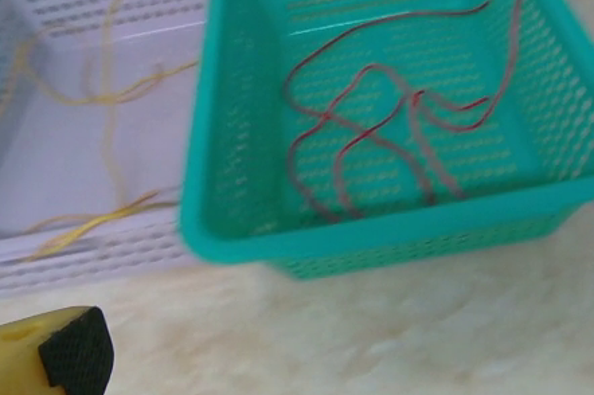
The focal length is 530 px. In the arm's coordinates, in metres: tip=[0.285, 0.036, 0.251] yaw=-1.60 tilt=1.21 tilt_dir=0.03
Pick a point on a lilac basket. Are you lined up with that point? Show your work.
Lilac basket: pixel (43, 269)
Going straight down, the gripper lands: below the picture
Gap right in the picture ~ -0.253 m
Gap up in the picture ~ 0.141 m
Picture right, in the arm's axes = (cos(yaw), sin(yaw)) = (cos(-1.60), sin(-1.60)) = (-0.029, -1.000)
Picture up, in the arm's axes = (-sin(yaw), cos(yaw)) = (1.000, -0.029)
Move = gap right * picture right + gap up * picture up = -0.253 * (-0.029, -1.000) + 0.141 * (1.000, -0.029) = (0.148, 0.249) m
Goal = tip + move = (0.285, 0.036) + (0.148, 0.249) = (0.433, 0.285) m
Distance to move = sqrt(0.148**2 + 0.249**2) = 0.290 m
Lined up (within 0.02 m)? 0.290 >= 0.02, so no
